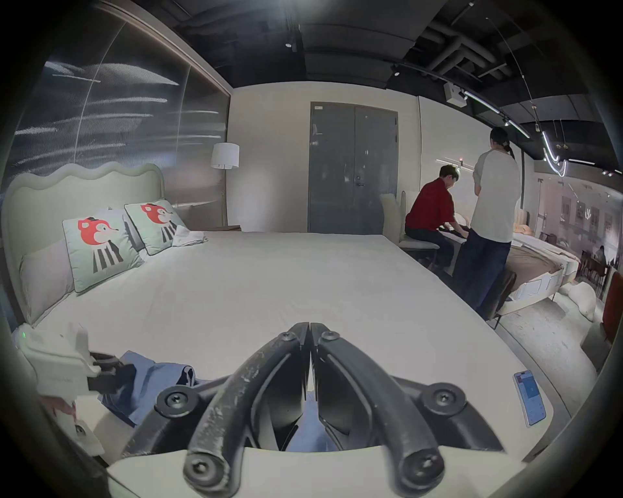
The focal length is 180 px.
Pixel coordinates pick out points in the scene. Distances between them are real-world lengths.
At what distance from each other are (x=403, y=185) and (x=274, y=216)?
2148 millimetres

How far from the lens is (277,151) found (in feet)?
8.346

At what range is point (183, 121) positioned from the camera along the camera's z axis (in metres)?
1.414

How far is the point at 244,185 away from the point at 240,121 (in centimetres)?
111.3

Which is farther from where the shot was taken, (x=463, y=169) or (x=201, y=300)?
(x=463, y=169)

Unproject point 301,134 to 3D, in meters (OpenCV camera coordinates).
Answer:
(-0.149, -1.754, 2.465)

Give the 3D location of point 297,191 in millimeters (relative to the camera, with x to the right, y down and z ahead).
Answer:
(-219, -893, 2733)

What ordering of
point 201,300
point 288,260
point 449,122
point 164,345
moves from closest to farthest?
point 164,345 < point 201,300 < point 288,260 < point 449,122

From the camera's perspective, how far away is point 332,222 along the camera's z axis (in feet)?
9.449

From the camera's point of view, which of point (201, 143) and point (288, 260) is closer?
point (288, 260)

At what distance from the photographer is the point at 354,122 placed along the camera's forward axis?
7.806ft

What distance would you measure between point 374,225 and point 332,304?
8.615 ft

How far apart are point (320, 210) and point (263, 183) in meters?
0.976

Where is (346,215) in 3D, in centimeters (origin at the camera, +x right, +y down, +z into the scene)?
(55.8, -52.9, 284.4)

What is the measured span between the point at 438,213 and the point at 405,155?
160.0 cm

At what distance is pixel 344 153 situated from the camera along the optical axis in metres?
2.549

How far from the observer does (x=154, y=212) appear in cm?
88.1

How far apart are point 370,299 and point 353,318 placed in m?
0.109

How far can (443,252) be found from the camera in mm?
1448

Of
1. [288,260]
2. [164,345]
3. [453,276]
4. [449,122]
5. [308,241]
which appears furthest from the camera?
[449,122]

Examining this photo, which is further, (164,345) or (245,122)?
(245,122)

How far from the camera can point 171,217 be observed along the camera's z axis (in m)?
1.003

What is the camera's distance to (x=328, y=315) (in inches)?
17.79
